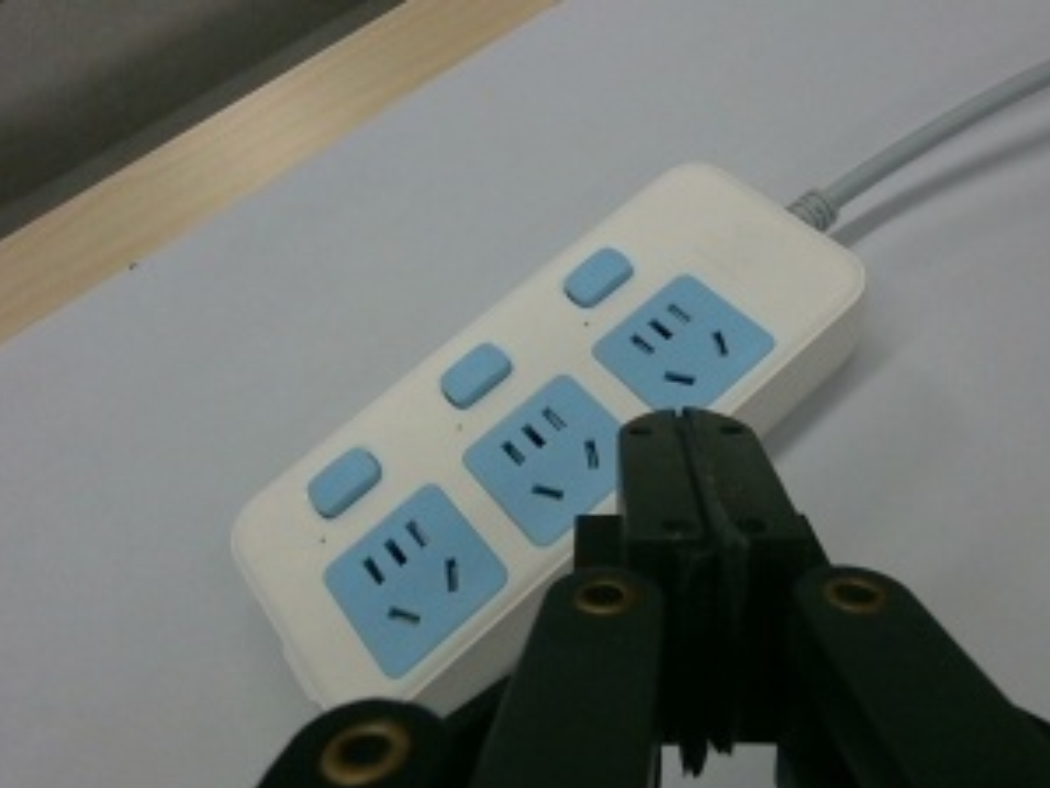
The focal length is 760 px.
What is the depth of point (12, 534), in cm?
23.9
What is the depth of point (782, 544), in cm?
7.9
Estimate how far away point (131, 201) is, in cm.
34.8
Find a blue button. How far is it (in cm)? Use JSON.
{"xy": [607, 271], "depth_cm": 20.6}
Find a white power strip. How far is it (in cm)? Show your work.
Position in the image: (694, 309)
Edges: (290, 658), (810, 232)
Apparent size = √((810 − 290)² + (658 − 232)²) = 672 px
True size ≈ 16.6 cm
Depth = focal length × true size / apparent size = 760 × 16.6 / 672 = 18.8 cm
